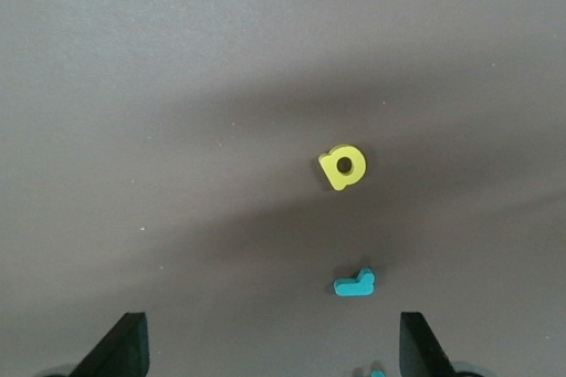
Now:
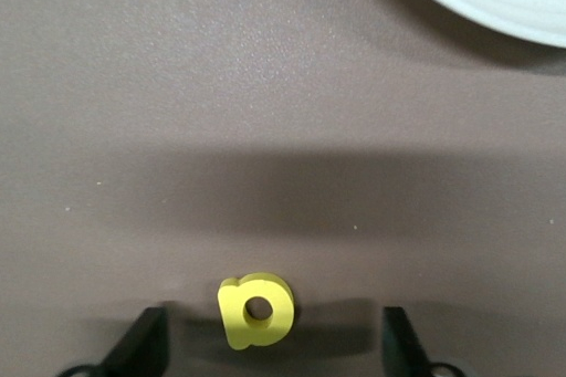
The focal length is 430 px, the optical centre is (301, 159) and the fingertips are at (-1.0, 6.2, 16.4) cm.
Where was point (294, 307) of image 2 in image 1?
[364, 158]
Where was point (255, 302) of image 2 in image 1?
[342, 162]
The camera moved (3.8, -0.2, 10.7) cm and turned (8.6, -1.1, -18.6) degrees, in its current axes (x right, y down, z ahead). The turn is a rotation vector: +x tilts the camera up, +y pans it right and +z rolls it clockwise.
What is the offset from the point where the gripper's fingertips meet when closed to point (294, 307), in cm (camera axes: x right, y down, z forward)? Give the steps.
Same point in image 1: (364, 158)
Lens distortion: small
Corrected for the turn = (364, 158) rotated by (-8.6, 1.1, 18.6) degrees = (360, 244)
Shift in x = 360 − 294 = 66 px
Pixels from centre = 360 − 301 = 59 px
Depth = (focal length × move right − pixels from centre × move ahead) / shift = (430 × 3.8 − 59 × 10.7) / 66 = (1634 − 631.3) / 66 = 1002.7 / 66 = 15.2 cm
Right of the camera = (x − centre x) × depth / focal length = (294 − 301) × 15.2 / 430 = -0.2 cm
Down from the camera = (y − centre y) × depth / focal length = (307 − 159) × 15.2 / 430 = 5.2 cm
From the fingertips = (right, down, depth) − fingertips = (-0.2, 5.2, 15.2) − (-1.0, 6.2, 16.4) = (0.8, -1.0, -1.2) cm
Is that point where the fingertips would close? maybe
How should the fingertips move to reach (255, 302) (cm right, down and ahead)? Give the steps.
Same point in image 1: (342, 162)
Lens distortion: small
Corrected for the turn = (342, 162) rotated by (-8.6, 1.1, 18.6) degrees = (337, 241)
Shift in x = 337 − 255 = 82 px
Pixels from centre = 337 − 301 = 36 px
Depth = (focal length × move right − pixels from centre × move ahead) / shift = (430 × 3.8 − 36 × 10.7) / 82 = (1634 − 385.2) / 82 = 1248.8 / 82 = 15.2 cm
Right of the camera = (x − centre x) × depth / focal length = (255 − 301) × 15.2 / 430 = -1.6 cm
Down from the camera = (y − centre y) × depth / focal length = (302 − 159) × 15.2 / 430 = 5.1 cm
From the fingertips = (right, down, depth) − fingertips = (-1.6, 5.1, 15.2) − (-1.0, 6.2, 16.4) = (-0.6, -1.1, -1.2) cm
Is that point where the fingertips would close? maybe
